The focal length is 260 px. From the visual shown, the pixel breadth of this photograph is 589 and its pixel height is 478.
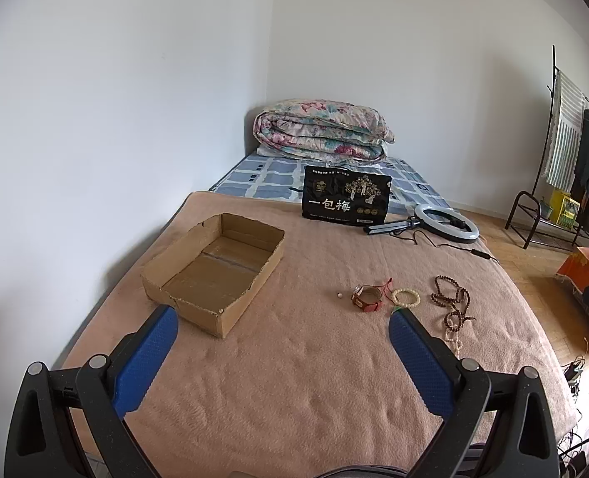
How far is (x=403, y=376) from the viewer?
323mm

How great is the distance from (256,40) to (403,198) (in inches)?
44.69

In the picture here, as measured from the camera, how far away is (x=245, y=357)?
34.2 centimetres

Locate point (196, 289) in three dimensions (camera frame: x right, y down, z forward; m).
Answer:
(-0.177, 0.092, 0.434)

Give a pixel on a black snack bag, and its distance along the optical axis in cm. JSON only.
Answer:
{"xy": [346, 200], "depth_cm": 68.3}

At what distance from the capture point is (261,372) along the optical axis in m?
0.32

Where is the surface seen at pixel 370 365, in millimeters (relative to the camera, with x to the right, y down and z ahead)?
(117, 190, 343)

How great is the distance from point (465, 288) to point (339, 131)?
3.338 feet

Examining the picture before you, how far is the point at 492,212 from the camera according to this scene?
1847 millimetres

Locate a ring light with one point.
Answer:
[446,223]

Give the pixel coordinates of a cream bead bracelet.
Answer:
(406, 298)

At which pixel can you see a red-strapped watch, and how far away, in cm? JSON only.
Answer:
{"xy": [367, 298], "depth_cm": 46.8}

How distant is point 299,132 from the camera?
4.113ft

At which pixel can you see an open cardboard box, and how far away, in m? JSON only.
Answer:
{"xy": [213, 275], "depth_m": 0.475}

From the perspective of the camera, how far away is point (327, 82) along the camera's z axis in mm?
1510

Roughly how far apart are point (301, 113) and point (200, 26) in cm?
71.8

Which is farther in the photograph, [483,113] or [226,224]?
[483,113]

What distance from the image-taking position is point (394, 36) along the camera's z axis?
1.27 metres

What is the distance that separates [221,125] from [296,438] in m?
1.01

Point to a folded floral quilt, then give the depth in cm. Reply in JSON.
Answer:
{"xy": [321, 129], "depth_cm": 125.1}

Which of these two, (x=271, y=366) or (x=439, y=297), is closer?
(x=271, y=366)

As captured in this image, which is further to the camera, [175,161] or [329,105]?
[329,105]

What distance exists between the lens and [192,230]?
49.7cm
